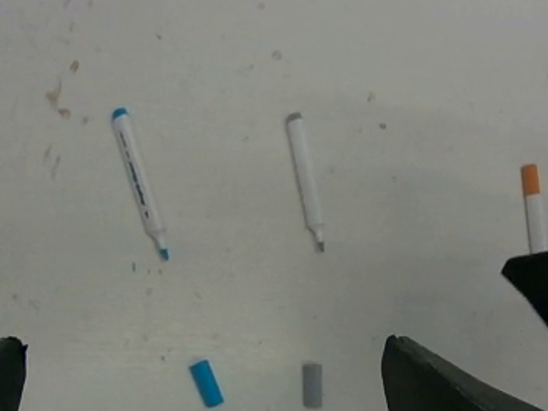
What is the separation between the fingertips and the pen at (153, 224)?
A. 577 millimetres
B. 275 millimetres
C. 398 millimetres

B

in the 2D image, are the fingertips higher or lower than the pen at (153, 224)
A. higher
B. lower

B

